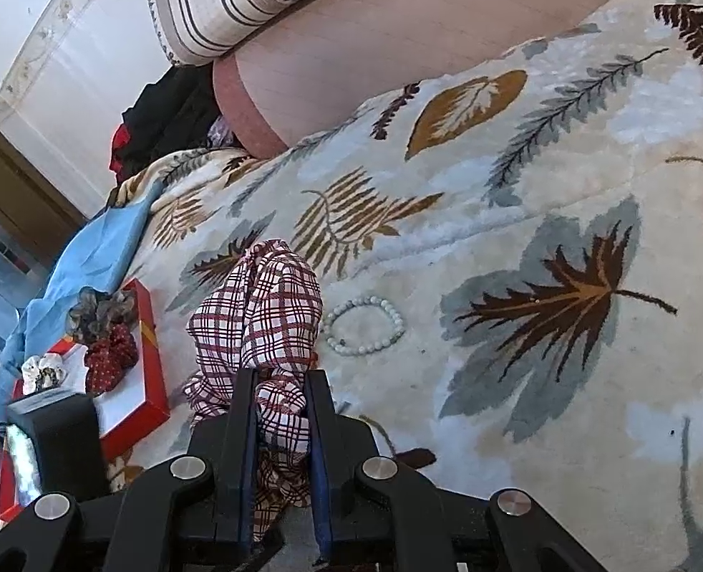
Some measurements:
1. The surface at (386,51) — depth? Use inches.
The camera is 21.5 inches from the surface at (386,51).
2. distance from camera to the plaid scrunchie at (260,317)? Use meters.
The camera is 0.123 meters from the plaid scrunchie at (260,317).
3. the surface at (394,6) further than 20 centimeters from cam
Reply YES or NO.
YES
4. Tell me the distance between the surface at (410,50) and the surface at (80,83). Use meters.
Somewhere around 0.979 meters.
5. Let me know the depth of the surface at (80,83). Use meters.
Around 0.972 meters.
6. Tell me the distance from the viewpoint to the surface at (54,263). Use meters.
I'd estimate 1.185 meters.
